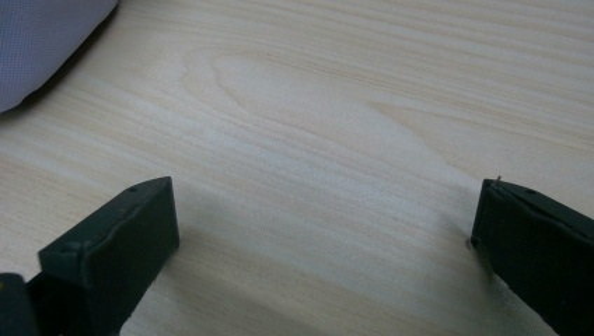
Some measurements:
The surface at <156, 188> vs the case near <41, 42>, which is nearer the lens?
surface at <156, 188>
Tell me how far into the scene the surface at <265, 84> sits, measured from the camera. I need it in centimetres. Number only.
12.8
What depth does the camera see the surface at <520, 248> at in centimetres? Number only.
7.1
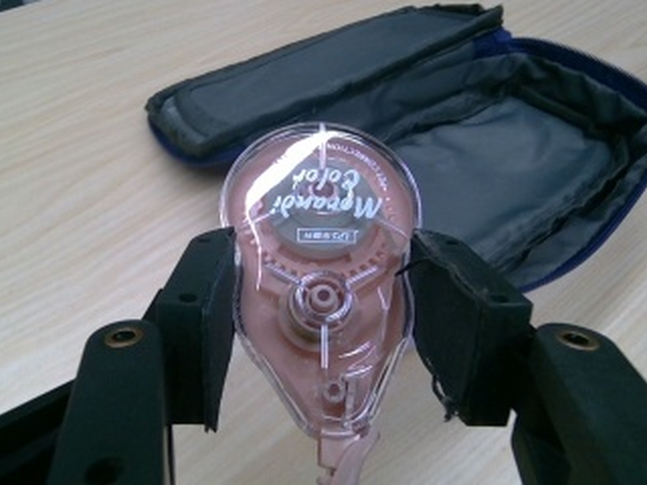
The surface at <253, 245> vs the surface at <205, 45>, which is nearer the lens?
surface at <253, 245>
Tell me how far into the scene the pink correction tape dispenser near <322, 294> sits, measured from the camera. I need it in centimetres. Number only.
8.9
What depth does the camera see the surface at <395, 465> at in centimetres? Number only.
17.1
